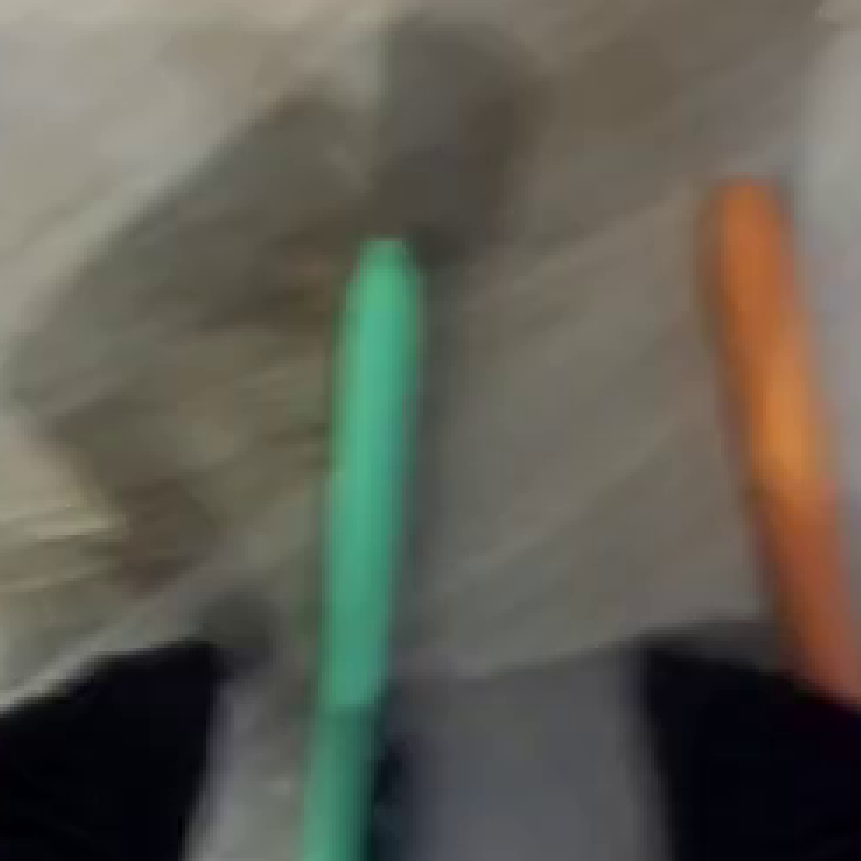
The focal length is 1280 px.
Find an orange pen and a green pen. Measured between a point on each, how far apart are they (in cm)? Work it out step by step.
Orange pen: pixel (775, 418), depth ≈ 18.1 cm
Green pen: pixel (355, 551), depth ≈ 18.9 cm
Gap across the image ≈ 6.3 cm
Depth gap = 18.9 - 18.1 = 0.8 cm
Total distance = √(gap across the image² + depth gap²) = √(6.3² + 0.8²) = 6.4 cm
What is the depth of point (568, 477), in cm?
19.3
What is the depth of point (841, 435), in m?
0.19
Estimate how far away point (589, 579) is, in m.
0.20
